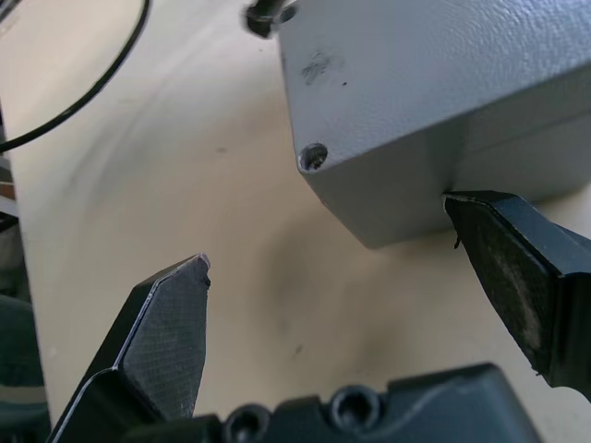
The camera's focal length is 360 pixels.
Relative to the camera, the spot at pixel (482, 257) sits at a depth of 3.3 inches.
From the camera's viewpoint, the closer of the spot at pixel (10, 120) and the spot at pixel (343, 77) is the spot at pixel (343, 77).
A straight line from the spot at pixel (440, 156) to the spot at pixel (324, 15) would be 2.1 inches long.
